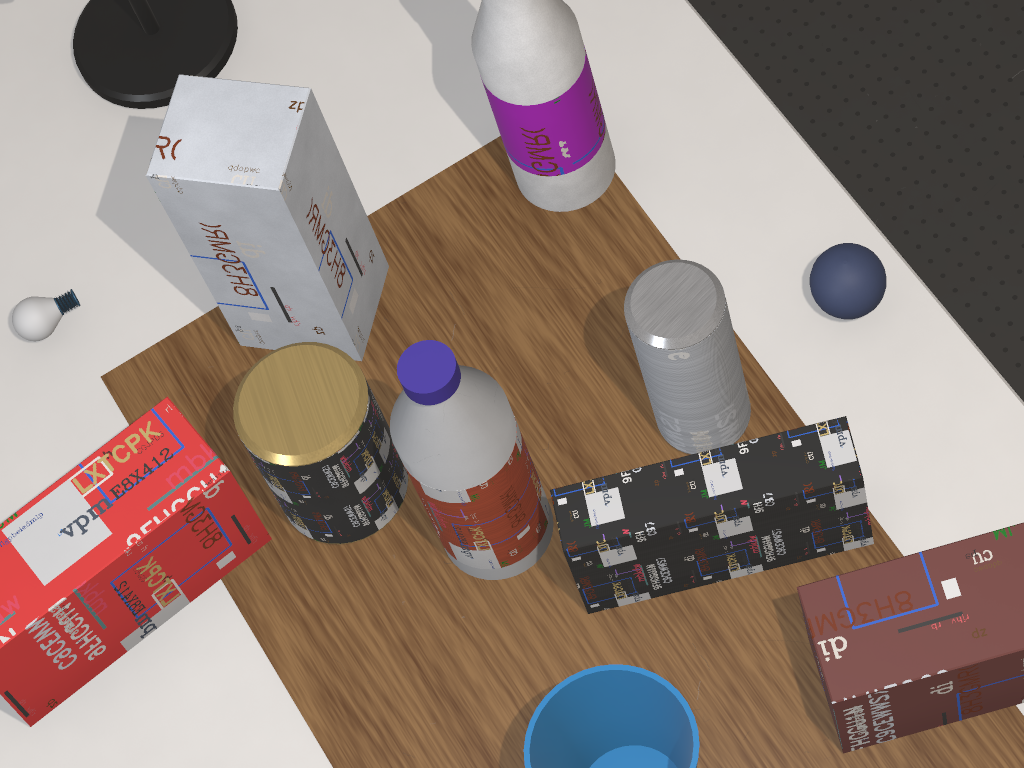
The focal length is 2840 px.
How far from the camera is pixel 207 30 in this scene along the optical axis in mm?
1756

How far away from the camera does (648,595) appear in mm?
1537

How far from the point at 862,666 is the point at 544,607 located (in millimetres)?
204

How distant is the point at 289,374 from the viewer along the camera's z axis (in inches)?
59.81

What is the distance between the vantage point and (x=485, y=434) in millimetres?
1440

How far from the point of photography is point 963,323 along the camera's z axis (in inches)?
91.11

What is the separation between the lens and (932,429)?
1.559 m

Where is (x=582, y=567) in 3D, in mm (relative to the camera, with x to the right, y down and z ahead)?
(37, 96, 1491)

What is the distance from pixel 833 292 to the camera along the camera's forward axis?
1.569 metres

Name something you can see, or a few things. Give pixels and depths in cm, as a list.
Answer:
- can [688, 355]: 146.9 cm

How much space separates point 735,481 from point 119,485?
1.089 ft

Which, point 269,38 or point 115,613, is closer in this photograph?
point 115,613

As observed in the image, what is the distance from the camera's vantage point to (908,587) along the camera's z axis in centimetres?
143.9

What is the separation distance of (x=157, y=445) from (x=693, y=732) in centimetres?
33.6

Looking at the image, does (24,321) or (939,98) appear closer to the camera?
(24,321)

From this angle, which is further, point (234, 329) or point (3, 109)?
point (3, 109)

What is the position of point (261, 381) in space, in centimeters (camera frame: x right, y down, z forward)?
(-13.4, -0.1, 152.0)

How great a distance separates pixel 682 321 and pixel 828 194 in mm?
214
